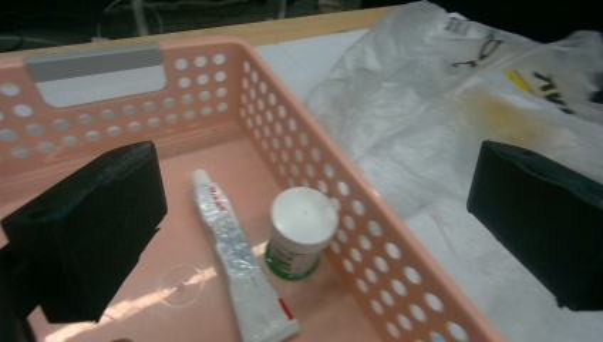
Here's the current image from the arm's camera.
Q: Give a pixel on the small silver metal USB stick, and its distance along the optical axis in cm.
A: Not in the image.
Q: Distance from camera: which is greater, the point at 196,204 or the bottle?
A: point at 196,204
